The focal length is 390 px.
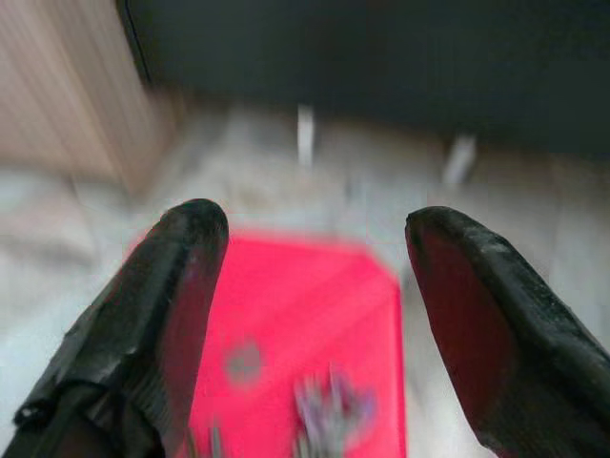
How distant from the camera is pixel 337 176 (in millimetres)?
1029

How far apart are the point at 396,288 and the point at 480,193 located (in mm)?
772

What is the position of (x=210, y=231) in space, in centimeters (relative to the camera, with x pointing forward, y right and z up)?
(8.6, -2.1, -0.1)

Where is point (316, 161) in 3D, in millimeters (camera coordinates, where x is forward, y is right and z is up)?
(1061, 37, 180)

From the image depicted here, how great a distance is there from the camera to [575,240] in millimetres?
928

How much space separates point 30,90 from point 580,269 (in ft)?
3.999

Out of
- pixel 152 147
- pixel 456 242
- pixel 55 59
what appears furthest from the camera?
pixel 152 147

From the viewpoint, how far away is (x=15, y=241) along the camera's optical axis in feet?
2.859

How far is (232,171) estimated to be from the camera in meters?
1.026

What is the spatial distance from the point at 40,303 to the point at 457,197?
994 millimetres

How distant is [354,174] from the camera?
1036 millimetres

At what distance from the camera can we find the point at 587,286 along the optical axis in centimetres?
86.0

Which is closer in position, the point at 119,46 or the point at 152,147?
the point at 119,46

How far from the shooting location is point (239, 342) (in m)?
0.317

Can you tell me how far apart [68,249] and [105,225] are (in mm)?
92

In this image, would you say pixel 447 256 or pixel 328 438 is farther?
pixel 328 438

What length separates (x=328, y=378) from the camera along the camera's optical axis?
30.1 cm
